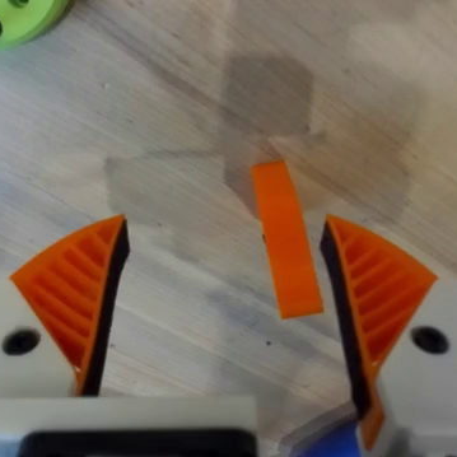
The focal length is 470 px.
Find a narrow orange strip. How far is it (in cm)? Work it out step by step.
Pixel: (285, 242)
Opposite edges: (265, 243), (306, 234)
Span in the image = sqrt((306 - 265)^2 + (243 - 234)^2) = 42 px
True span: about 2.0 cm
Depth = focal length * true span / span in the image = 470 * 2.0 / 42 = 22.4 cm
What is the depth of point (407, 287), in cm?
14.1
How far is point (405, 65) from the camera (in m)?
0.251
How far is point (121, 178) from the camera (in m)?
0.275
